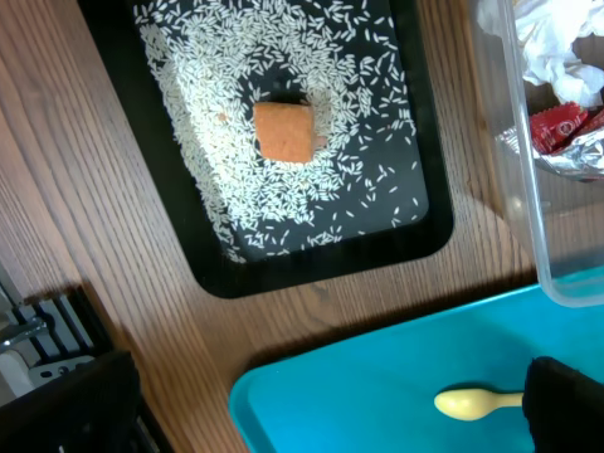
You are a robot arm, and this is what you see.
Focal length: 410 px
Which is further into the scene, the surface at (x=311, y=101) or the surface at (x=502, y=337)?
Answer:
That would be the surface at (x=502, y=337).
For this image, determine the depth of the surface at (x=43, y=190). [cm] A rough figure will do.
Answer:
34 cm, roughly.
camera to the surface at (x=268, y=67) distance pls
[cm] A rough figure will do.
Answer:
Somewhere near 28 cm.
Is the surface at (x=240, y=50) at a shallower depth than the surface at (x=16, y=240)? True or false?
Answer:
true
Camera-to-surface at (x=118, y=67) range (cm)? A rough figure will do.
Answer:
Roughly 27 cm.
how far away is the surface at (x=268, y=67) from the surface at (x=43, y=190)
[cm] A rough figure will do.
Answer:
I'd say 21 cm.
